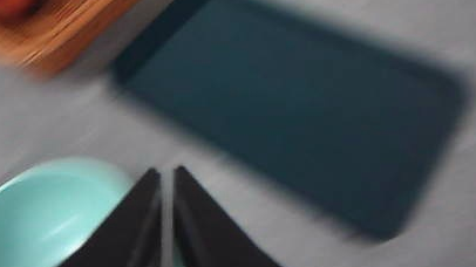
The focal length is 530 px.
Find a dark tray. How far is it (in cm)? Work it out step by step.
Position in the image: (296, 96)
Endpoints: (165, 10), (433, 171)
Size in pixels = √((433 - 165)² + (171 - 10)²) = 313 px
Real size ≈ 26.3 cm
Depth = focal length × real size / size in pixels = 530 × 26.3 / 313 = 44.5 cm
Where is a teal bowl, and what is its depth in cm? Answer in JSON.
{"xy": [15, 248], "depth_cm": 36.4}
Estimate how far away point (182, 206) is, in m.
0.100
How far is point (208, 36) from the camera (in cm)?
48.2
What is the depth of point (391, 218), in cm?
34.8
